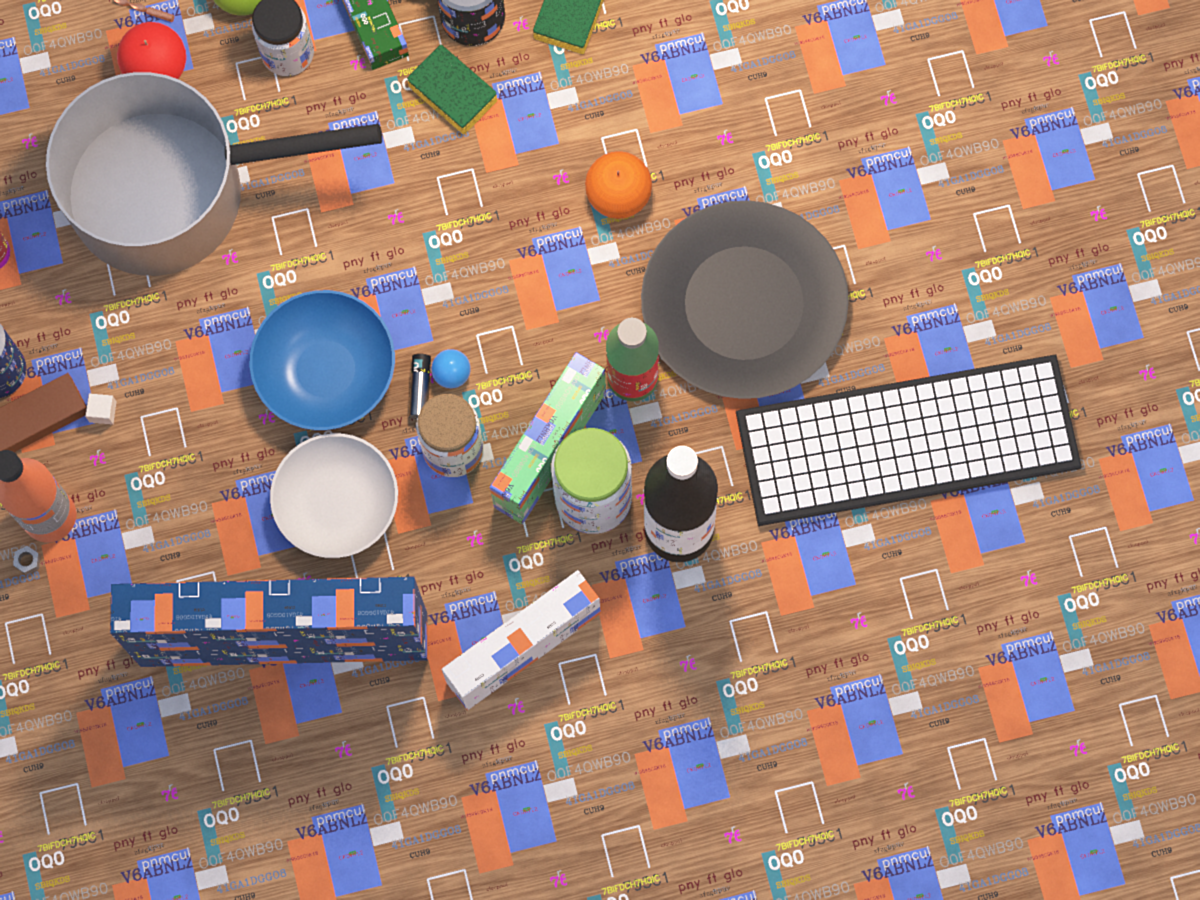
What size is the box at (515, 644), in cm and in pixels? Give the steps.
Physical size ≈ 18.1 cm
Edge pixels: (453, 690), (592, 589)
Size in the image = √((592 − 453)² + (690 − 589)²) = 172 px
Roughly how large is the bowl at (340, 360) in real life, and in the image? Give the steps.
Physical size ≈ 15.8 cm
Edge pixels: (250, 360), (394, 360)
Size in the image = 394 − 250 = 144 px
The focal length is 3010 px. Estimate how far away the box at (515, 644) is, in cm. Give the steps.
Distance = focal length × physical size ÷ size in the image = 3010 × 18.1 ÷ 172 = 316.8 cm
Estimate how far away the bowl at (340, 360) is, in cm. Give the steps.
Distance = focal length × physical size ÷ size in the image = 3010 × 15.8 ÷ 144 = 330.3 cm
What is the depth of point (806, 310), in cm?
333.1
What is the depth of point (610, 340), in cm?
319.3
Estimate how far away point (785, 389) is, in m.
3.29
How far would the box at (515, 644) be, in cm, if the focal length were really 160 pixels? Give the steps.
Distance = focal length × physical size ÷ size in the image = 160 × 18.1 ÷ 172 = 16.8 cm
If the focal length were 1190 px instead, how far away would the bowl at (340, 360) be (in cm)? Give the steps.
Distance = focal length × physical size ÷ size in the image = 1190 × 15.8 ÷ 144 = 130.6 cm
